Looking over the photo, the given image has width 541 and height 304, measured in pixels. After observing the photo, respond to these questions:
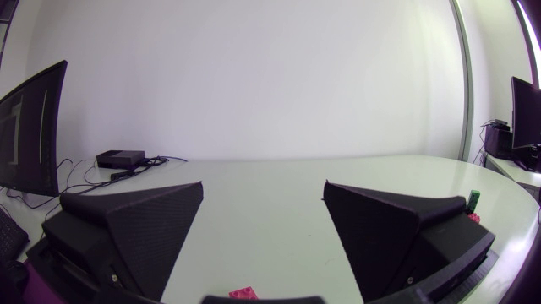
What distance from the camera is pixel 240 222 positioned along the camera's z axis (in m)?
0.380

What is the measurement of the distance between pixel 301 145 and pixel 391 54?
65.3cm

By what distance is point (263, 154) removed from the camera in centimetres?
81.1

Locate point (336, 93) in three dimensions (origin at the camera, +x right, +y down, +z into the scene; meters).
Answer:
(0.318, -0.188, 0.762)

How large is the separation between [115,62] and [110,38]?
0.161 m

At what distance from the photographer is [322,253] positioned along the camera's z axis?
0.274m

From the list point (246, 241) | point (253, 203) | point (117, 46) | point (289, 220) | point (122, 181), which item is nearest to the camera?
point (246, 241)

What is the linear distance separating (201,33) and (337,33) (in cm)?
59.0

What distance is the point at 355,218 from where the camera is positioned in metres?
0.074

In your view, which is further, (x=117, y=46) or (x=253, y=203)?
(x=117, y=46)

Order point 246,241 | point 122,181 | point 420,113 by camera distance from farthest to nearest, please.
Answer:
point 420,113 > point 122,181 > point 246,241

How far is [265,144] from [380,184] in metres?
0.481

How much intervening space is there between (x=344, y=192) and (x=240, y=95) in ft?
2.349

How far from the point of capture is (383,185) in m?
0.507

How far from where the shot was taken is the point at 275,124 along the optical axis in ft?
2.581

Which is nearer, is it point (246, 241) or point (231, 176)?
point (246, 241)

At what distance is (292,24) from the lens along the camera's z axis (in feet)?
2.303

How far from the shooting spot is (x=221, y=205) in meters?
0.450

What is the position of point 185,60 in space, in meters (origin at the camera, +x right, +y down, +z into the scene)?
(-0.323, -0.328, 0.727)

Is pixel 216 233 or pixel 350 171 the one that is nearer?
pixel 216 233

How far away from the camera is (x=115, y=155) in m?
0.658

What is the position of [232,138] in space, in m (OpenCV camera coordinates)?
(-0.122, 0.006, 0.796)

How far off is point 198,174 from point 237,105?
1.029 ft
